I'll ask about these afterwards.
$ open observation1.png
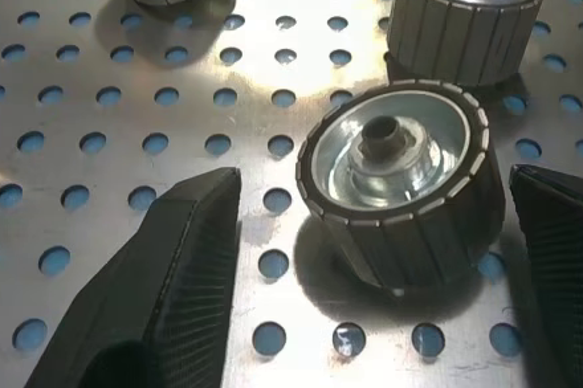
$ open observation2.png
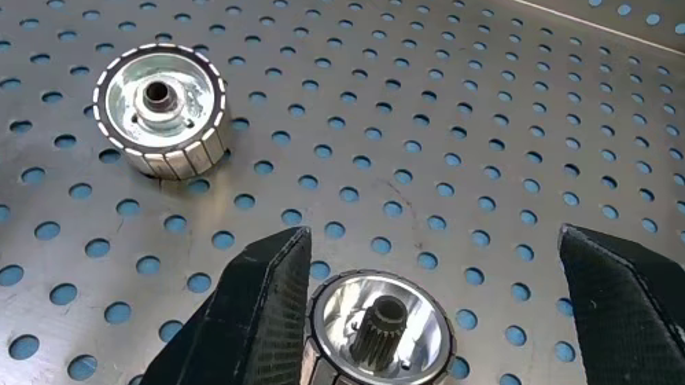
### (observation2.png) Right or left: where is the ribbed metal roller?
left

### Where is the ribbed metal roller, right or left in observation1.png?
right

